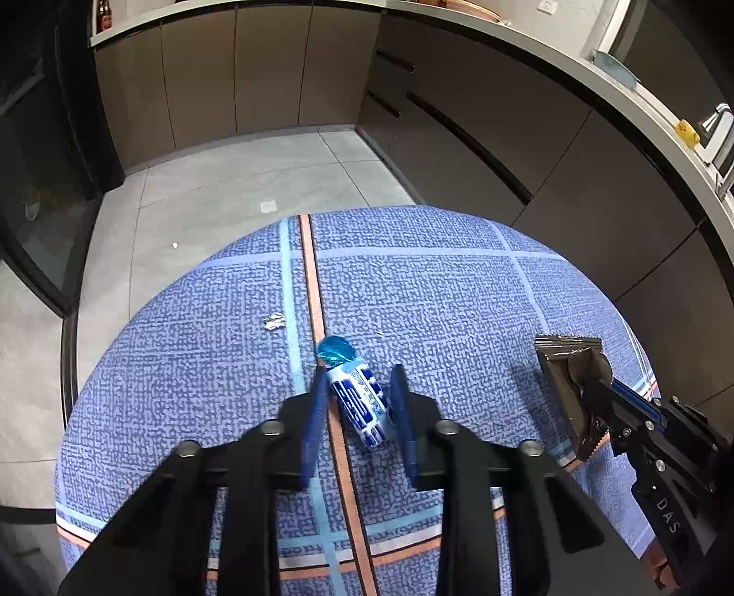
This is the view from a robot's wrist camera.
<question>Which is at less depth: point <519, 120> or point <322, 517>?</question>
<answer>Going with point <322, 517>.</answer>
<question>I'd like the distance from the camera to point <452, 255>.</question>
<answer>About 183 mm.</answer>
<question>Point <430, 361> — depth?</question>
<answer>Roughly 144 mm from the viewpoint.</answer>
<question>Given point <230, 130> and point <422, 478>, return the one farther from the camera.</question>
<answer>Point <230, 130>.</answer>
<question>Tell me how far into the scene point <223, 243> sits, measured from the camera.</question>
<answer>828 mm, roughly.</answer>
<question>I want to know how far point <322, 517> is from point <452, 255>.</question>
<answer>Best guess: 173 mm.</answer>
